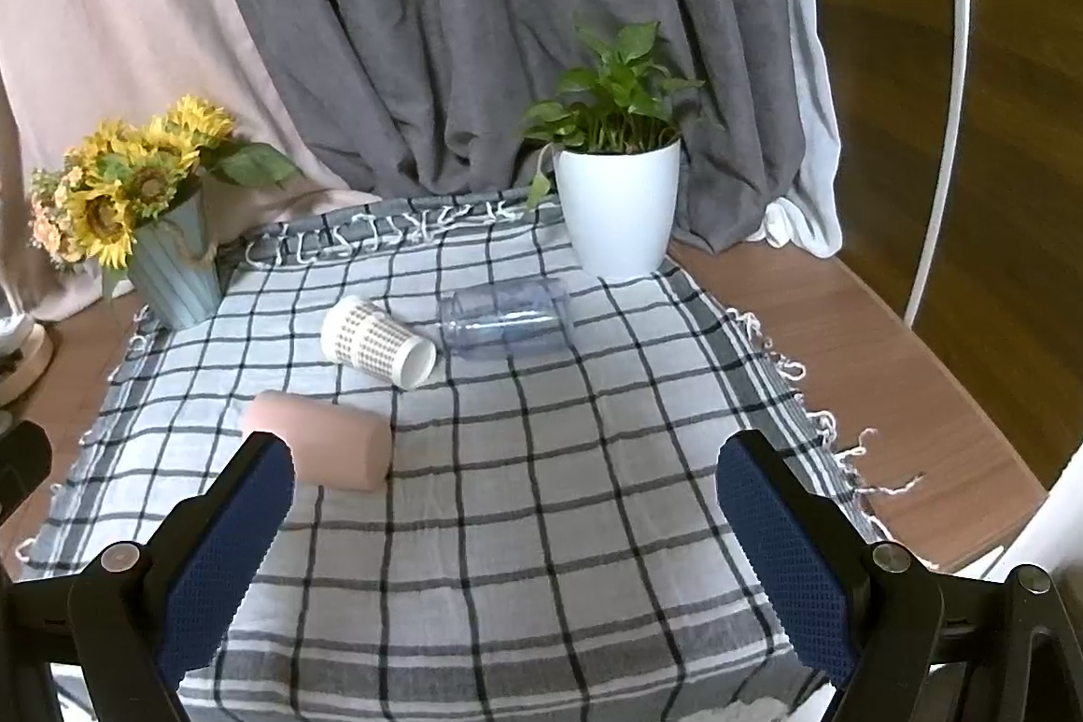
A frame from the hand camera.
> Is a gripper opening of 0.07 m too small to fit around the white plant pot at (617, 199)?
yes
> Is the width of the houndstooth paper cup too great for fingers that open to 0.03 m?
yes
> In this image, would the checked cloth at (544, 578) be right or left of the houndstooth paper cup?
right
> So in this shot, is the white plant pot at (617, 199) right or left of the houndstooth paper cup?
right
